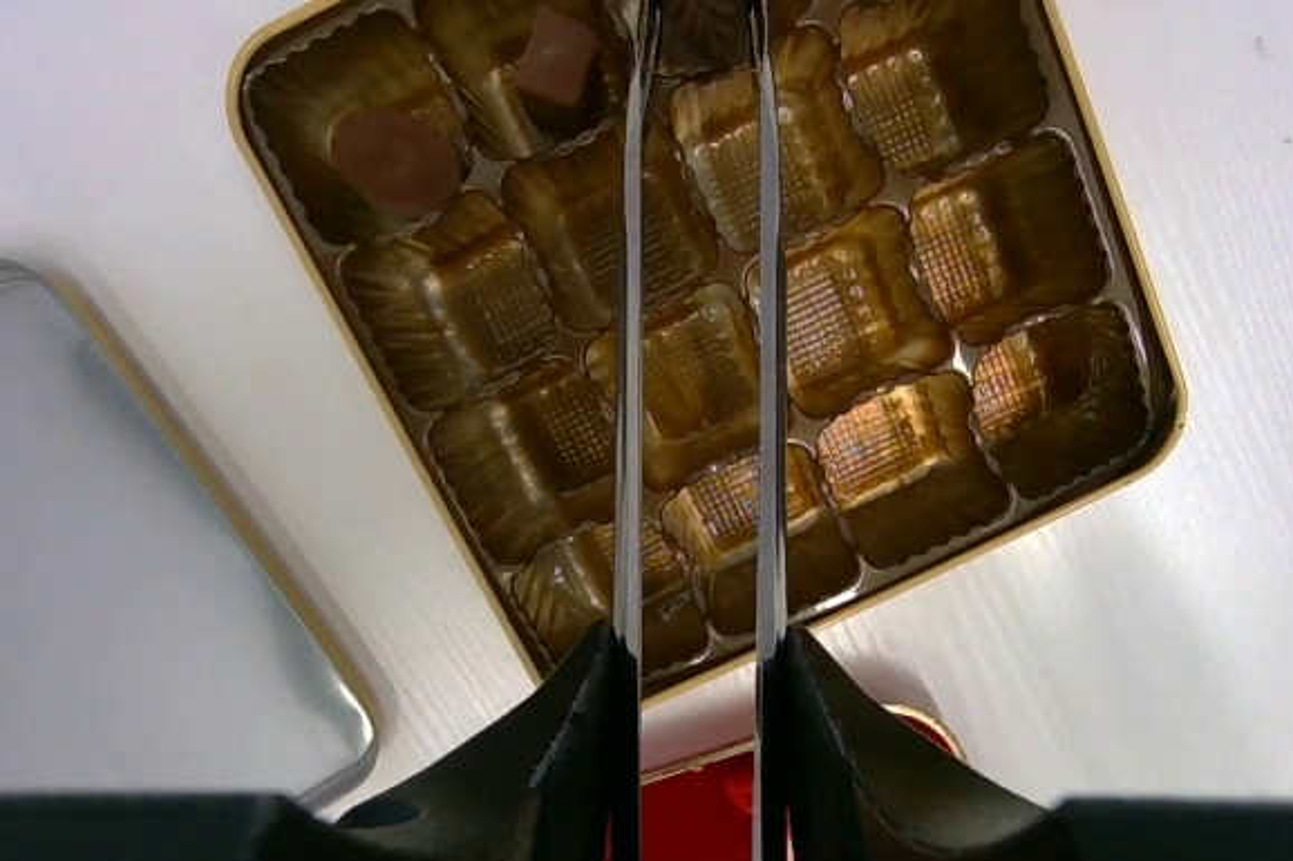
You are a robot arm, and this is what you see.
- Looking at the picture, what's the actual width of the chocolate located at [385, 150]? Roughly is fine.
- About 32 mm
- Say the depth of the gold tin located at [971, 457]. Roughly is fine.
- About 250 mm
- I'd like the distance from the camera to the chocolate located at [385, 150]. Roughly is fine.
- About 220 mm
